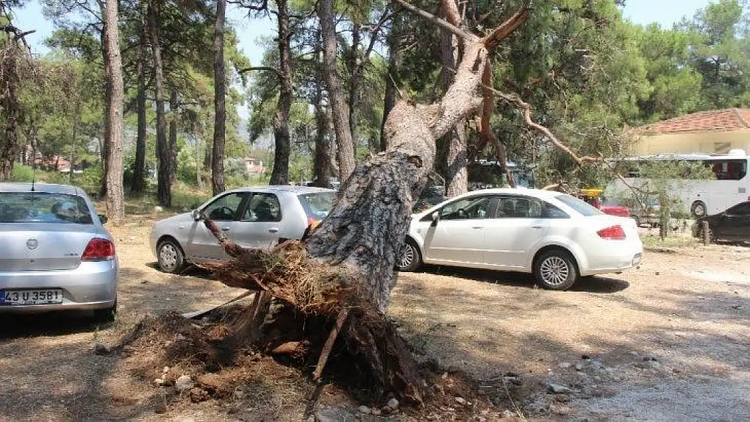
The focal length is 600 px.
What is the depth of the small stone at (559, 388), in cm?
492.2
